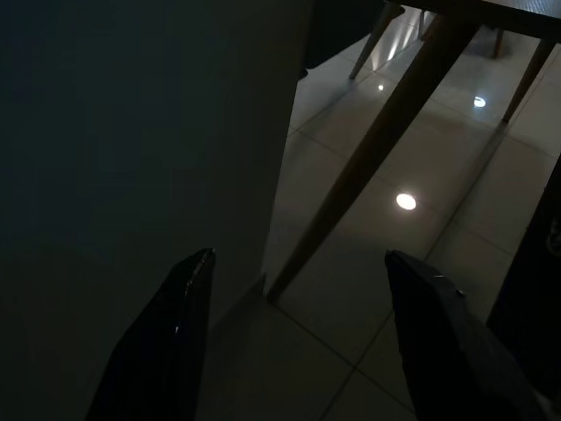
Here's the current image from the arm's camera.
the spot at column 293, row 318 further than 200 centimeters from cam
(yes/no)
no
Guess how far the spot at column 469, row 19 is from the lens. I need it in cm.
42.5 centimeters
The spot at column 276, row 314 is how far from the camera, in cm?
92.7 centimeters
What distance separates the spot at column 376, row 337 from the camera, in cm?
92.7 centimeters
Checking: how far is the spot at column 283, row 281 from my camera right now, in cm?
84.8 centimeters
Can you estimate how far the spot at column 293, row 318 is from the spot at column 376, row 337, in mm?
195 millimeters
